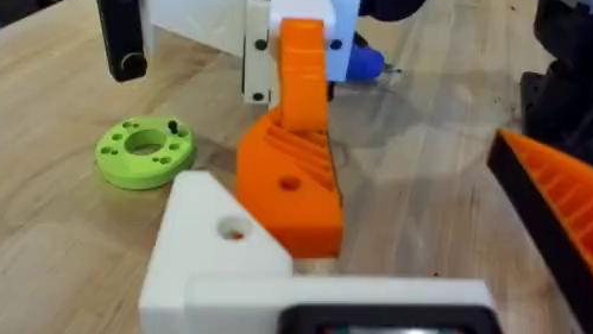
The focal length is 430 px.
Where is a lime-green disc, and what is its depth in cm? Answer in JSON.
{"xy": [144, 149], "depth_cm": 42.2}
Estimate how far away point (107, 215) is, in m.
0.36
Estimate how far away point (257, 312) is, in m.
0.10
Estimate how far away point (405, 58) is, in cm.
59.2
